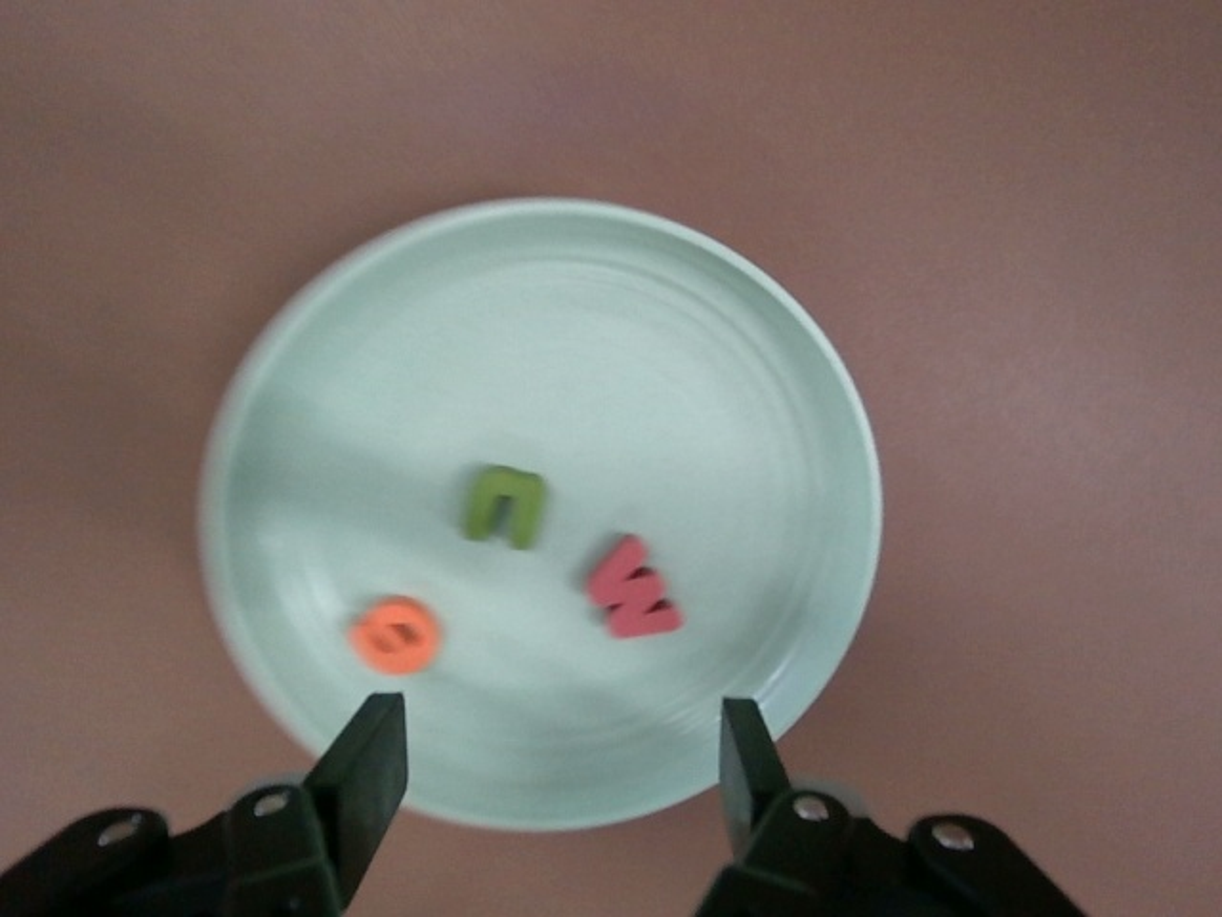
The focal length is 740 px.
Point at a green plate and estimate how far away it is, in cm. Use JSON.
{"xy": [583, 344], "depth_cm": 22.5}
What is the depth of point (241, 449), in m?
0.209
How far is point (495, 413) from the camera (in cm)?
22.8
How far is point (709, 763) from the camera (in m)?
0.252
